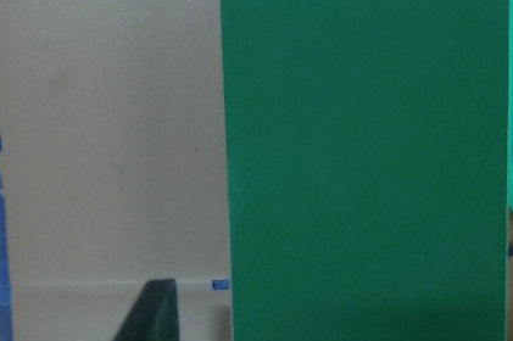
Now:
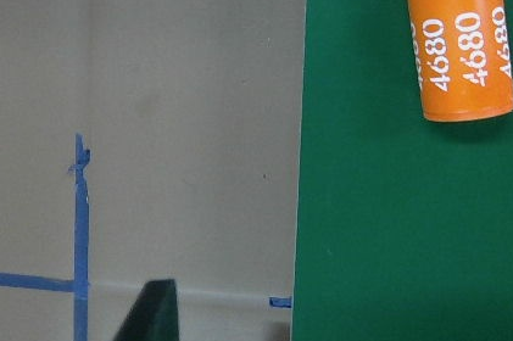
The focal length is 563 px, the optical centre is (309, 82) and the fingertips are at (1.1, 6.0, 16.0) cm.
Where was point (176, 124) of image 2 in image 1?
[94, 101]
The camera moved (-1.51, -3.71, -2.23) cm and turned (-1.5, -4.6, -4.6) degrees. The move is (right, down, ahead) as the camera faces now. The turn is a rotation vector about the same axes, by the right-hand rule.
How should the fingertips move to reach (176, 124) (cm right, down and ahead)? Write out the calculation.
Same point in image 1: (94, 101)
Lens distortion: small
Corrected for the turn = (94, 101) rotated by (1.5, 4.6, 4.6) degrees = (144, 71)
Shift in y = 71 - 124 = -53 px
Pixels from centre = 71 - 82 = -11 px
Depth = (focal length * move down - pixels from centre * move ahead) / shift = (563 * (-3.71) - (-11) * (-2.23)) / (-53) = (-2088.73 - 24.53) / (-53) = -2113.26 / (-53) = 39.9 cm
Right of the camera = (x - centre x) * depth / focal length = (176 - 309) * 39.9 / 563 = -9.4 cm
Down from the camera = (y - centre y) * depth / focal length = (124 - 82) * 39.9 / 563 = 3.0 cm
From the fingertips = (right, down, depth) - fingertips = (-9.4, 3.0, 39.9) - (1.1, 6.0, 16.0) = (-10.5, -3.0, 23.9) cm
Would closing now pinch that exact spot? no
